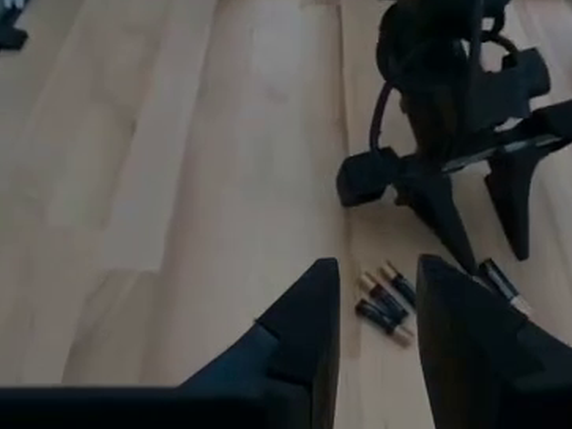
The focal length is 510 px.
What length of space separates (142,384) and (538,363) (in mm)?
299

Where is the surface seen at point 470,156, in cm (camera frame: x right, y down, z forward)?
(13.2, -4.1, 35.6)

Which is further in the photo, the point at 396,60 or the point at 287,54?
the point at 287,54

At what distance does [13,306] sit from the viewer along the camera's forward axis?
34.9cm

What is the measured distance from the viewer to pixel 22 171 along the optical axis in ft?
1.354

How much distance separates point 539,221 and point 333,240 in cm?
16.9

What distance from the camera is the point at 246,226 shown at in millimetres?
388

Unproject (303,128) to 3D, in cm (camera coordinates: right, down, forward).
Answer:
(1.6, -7.6, 44.7)

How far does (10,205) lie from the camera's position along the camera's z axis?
393 millimetres

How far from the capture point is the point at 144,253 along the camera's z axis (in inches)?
14.71

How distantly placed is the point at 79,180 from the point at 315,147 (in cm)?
19.1

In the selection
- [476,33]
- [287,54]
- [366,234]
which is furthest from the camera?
[287,54]

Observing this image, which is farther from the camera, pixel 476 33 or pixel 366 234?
pixel 366 234

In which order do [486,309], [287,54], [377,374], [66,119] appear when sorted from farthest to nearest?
[287,54] > [66,119] > [377,374] > [486,309]

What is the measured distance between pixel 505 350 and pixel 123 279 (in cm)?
32.9

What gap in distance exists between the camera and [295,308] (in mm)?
79

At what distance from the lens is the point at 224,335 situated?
340mm

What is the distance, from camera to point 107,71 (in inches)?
18.92

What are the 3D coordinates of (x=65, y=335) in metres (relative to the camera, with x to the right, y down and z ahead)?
(-0.140, 0.076, 0.338)

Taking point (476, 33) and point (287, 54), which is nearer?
point (476, 33)

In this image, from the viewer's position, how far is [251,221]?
39.1cm

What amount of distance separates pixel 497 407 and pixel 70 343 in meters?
0.323

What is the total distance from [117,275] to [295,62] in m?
0.265
